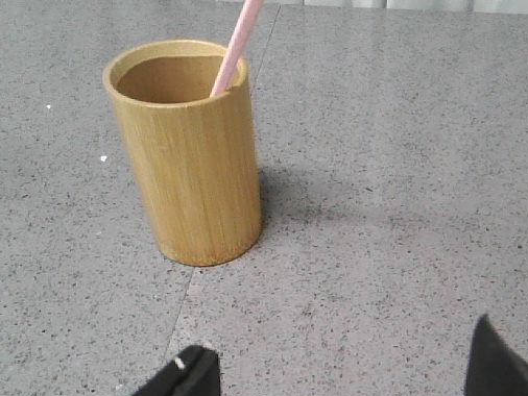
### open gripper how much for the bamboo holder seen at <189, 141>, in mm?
About 77 millimeters.

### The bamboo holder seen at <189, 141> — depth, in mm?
292 millimeters.

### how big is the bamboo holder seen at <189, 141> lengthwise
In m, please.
That's around 0.150 meters.

